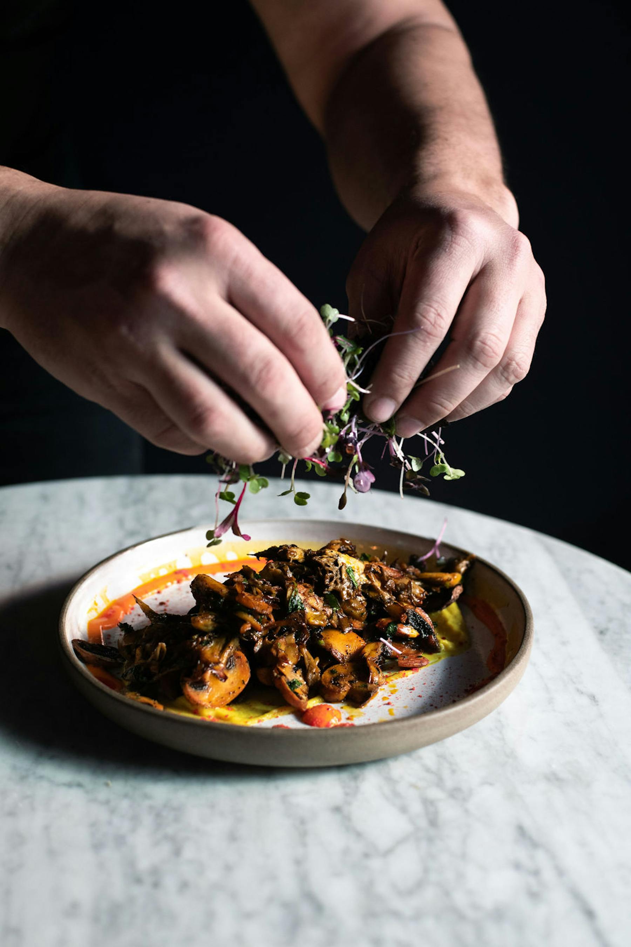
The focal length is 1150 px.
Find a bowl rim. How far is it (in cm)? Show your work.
Pixel: (300, 733)
Endpoints: (58, 642), (527, 661)
Size in the image = √((527 − 58)² + (661 − 642)²) = 469 px
Physical size ≈ 21.2 cm
Depth = focal length × physical size / size in the image = 1150 × 21.2 / 469 = 52.0 cm
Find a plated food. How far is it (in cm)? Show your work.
Pixel: (264, 707)
Endpoints: (60, 639), (529, 651)
Size in the image = √((529 − 60)² + (651 − 639)²) = 469 px
Physical size ≈ 24.5 cm
Depth = focal length × physical size / size in the image = 1150 × 24.5 / 469 = 60.1 cm
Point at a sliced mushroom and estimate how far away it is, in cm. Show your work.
Pixel: (217, 674)
Endpoints: (194, 704), (238, 642)
Size in the image = √((238 − 194)² + (704 − 642)²) = 76 px
Physical size ≈ 3.7 cm
Depth = focal length × physical size / size in the image = 1150 × 3.7 / 76 = 56.0 cm
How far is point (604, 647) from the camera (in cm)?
66.0
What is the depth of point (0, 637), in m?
0.645
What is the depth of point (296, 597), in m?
0.608
